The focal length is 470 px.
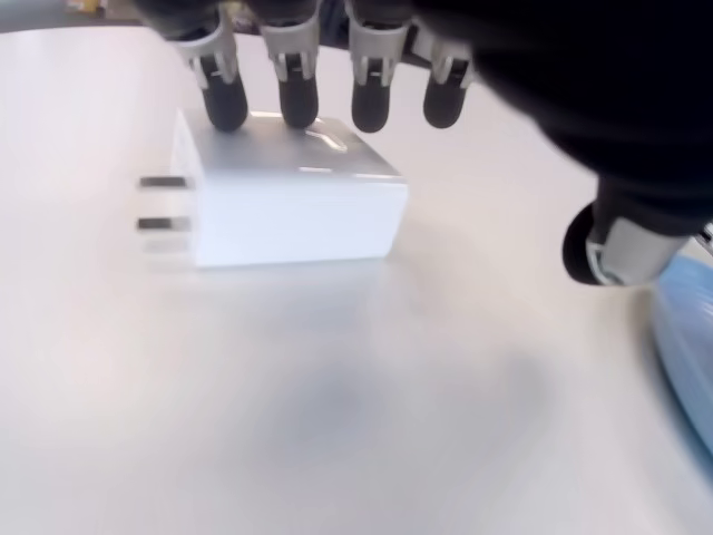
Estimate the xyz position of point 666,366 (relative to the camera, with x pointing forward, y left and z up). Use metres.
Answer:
(0.126, -0.105, -0.030)

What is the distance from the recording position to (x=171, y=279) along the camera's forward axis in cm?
11.8

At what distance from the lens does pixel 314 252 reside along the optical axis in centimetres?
14.0

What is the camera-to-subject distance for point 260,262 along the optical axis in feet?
0.437

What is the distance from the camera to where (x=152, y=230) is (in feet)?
0.427

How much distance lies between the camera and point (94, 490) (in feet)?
0.229

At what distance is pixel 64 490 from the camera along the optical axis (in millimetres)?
67

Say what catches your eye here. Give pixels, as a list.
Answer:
- charger [283,195]

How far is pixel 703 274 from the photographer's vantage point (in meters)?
0.190

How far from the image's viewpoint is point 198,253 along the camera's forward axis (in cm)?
12.3
